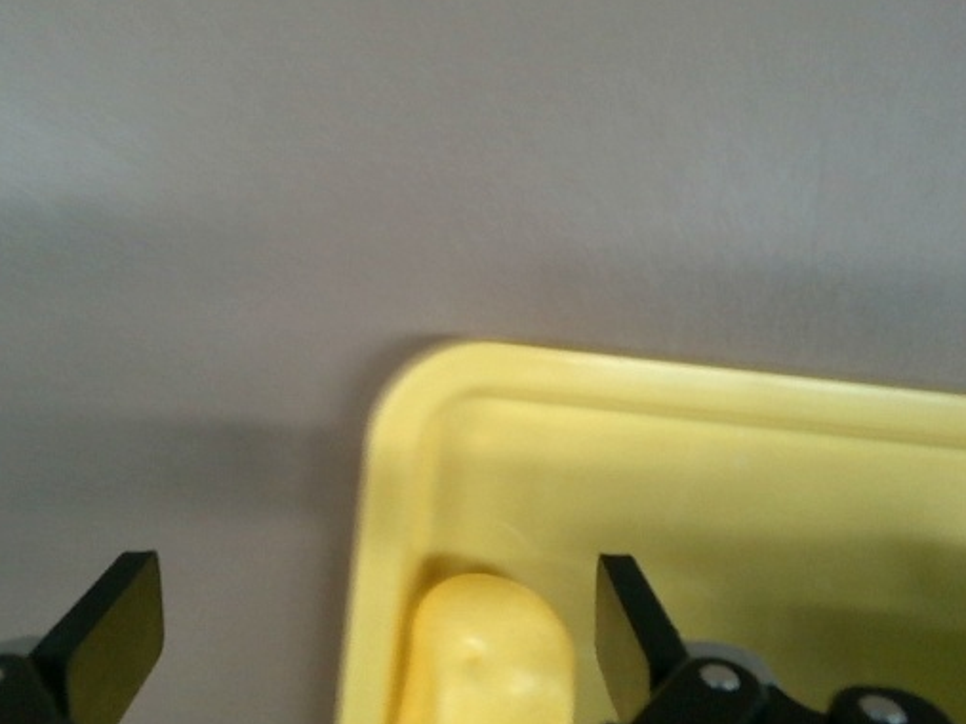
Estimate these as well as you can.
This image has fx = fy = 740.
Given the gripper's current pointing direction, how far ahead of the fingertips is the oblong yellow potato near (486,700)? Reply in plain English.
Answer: Moving straight along its axis, the tool tip reaches the level of the oblong yellow potato near (486,700) after 6.9 centimeters.
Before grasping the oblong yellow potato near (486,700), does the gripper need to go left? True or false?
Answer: False.
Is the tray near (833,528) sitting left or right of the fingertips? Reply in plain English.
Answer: For alignment with the tray near (833,528), the direction of travel is right.
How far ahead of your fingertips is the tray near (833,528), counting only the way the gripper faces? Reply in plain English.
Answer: The approach depth from the fingertips to the tray near (833,528) is about 10.0 centimeters.
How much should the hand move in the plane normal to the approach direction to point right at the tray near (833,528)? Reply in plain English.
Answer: To line the gripper up with the tray near (833,528) in its own frame, it should move 15.8 centimeters to the right and 2.1 centimeters down.
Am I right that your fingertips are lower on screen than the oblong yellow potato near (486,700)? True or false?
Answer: False.
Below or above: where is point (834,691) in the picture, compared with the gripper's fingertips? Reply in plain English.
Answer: Point (834,691) appears below the gripper's fingertips in the picture.
